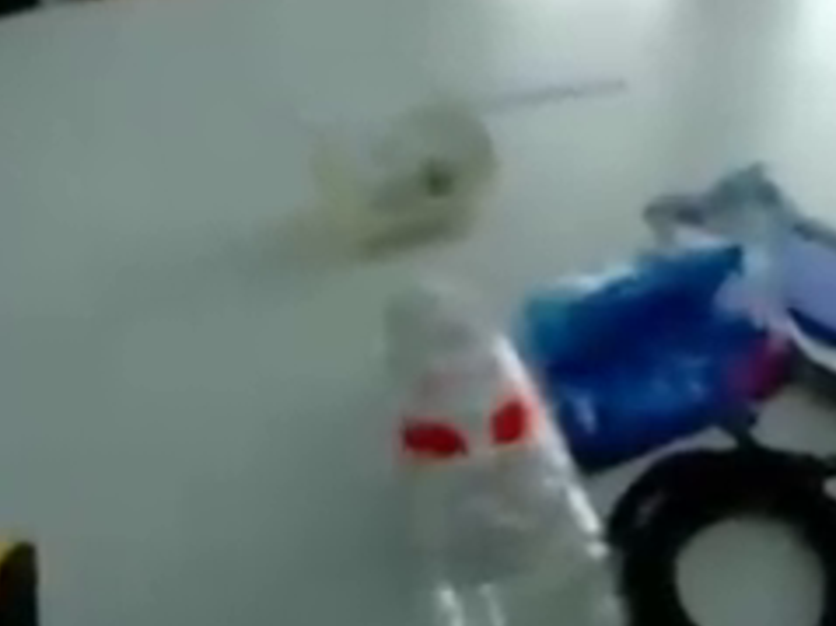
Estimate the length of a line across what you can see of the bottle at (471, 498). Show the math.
Actual span ≈ 5.4 cm
Edge pixels: (409, 513), (580, 473)
Span in pixels = √((580 - 409)² + (513 - 473)²) = 176 px
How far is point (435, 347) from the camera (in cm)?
26.0
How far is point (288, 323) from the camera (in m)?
0.350
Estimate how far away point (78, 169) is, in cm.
49.1
